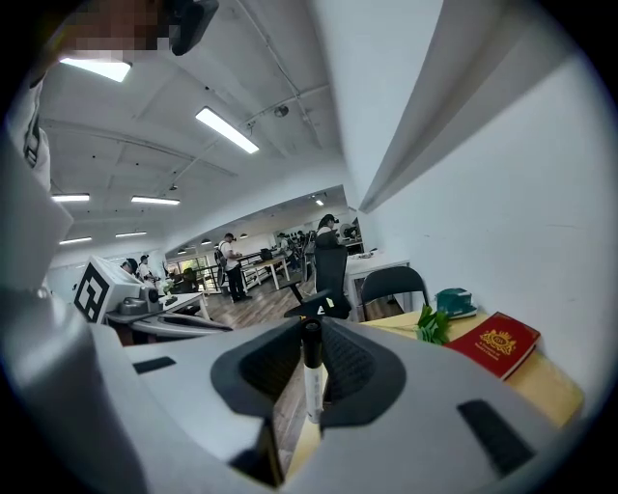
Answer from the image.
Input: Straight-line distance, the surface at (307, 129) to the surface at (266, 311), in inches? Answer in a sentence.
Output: The actual distance between the surface at (307, 129) and the surface at (266, 311) is close to 147.1 inches.
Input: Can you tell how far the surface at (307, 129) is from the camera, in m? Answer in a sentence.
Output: The surface at (307, 129) lies at roughly 2.538 meters from the camera.
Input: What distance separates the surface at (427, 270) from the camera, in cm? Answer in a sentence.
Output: Relative to the camera, the surface at (427, 270) sits at a depth of 81.6 centimeters.
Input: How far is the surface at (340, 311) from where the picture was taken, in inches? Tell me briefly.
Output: The depth of the surface at (340, 311) is 47.8 inches.
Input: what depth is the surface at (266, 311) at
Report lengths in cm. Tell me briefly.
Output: The surface at (266, 311) sits 258.9 centimeters from the camera.
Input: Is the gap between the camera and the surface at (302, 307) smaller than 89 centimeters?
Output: No
